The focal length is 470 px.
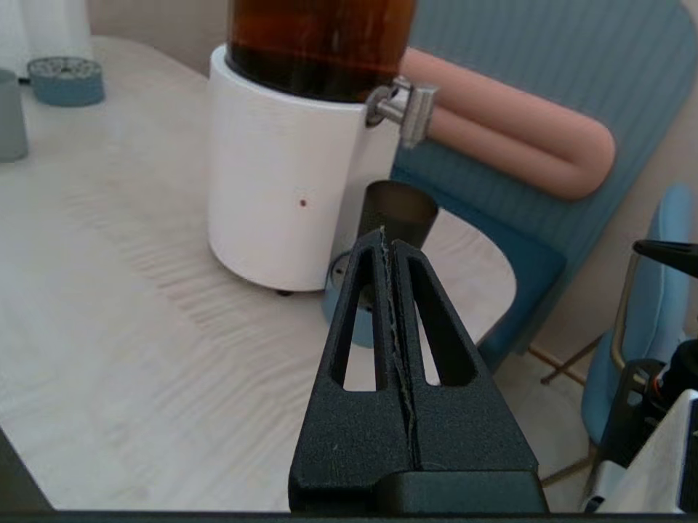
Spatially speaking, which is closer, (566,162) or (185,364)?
(185,364)

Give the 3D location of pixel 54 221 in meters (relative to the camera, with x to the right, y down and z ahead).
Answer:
(-0.386, -0.053, 0.610)

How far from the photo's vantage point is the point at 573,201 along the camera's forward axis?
131.8cm

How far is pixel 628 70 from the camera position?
112.1cm

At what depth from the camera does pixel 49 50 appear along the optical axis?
0.87m

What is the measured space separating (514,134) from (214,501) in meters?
1.22

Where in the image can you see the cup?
[397, 211]

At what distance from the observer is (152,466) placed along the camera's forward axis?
15.07 inches

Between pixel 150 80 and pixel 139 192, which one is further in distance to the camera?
pixel 150 80

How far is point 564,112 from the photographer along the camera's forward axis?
4.045 ft

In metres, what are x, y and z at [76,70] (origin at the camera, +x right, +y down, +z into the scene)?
(-0.516, -0.361, 0.886)

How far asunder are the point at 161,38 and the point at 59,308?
3.646ft

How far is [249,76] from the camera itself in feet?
1.49

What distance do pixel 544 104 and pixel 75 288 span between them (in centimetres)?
118.1

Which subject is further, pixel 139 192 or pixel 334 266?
pixel 139 192

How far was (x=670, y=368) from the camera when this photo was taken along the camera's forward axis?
1.925 ft

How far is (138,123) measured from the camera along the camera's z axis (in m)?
0.88

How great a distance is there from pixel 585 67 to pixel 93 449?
128.2 centimetres
